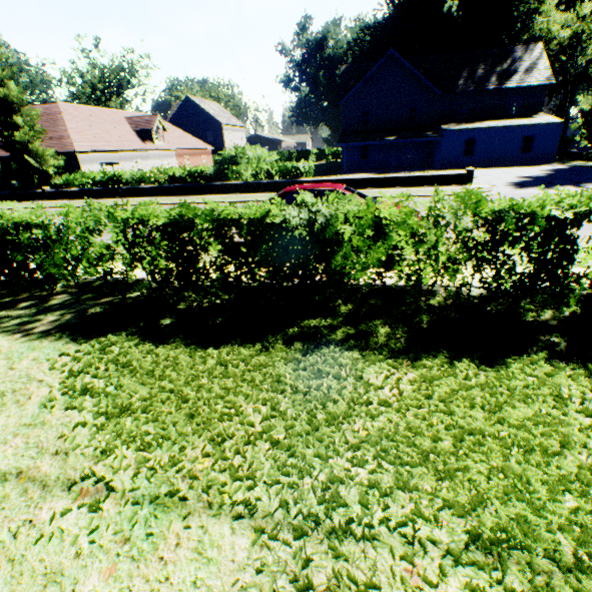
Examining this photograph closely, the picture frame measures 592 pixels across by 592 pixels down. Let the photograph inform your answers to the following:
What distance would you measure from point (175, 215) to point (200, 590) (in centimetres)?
514

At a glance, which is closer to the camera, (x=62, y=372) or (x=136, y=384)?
(x=136, y=384)

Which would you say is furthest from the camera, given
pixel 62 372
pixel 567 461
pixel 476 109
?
pixel 476 109

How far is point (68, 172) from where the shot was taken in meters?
27.6

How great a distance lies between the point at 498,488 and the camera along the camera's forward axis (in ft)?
8.16

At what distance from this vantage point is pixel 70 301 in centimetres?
686

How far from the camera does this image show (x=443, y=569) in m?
2.06

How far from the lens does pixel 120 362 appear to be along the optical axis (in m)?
4.57

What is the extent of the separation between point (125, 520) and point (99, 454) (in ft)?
2.71

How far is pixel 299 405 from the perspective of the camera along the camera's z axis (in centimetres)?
349

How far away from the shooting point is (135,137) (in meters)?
36.0

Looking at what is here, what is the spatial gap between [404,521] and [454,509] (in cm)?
42

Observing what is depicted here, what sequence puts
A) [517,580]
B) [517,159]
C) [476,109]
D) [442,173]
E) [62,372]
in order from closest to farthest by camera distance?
1. [517,580]
2. [62,372]
3. [442,173]
4. [517,159]
5. [476,109]

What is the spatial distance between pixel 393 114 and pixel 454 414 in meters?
39.2

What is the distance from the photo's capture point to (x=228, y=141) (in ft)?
184

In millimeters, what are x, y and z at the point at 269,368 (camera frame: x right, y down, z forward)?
(-334, 947, 4189)

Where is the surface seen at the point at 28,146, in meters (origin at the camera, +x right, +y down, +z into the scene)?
(-20.49, -11.44, 25.39)

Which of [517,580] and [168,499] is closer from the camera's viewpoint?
[517,580]

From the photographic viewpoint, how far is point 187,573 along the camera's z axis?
2.21 m

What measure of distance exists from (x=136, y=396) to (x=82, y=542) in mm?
1657

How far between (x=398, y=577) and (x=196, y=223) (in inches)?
213

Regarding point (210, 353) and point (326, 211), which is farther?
point (326, 211)

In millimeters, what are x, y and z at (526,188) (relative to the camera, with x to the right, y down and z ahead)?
(12041, -5578, 16471)
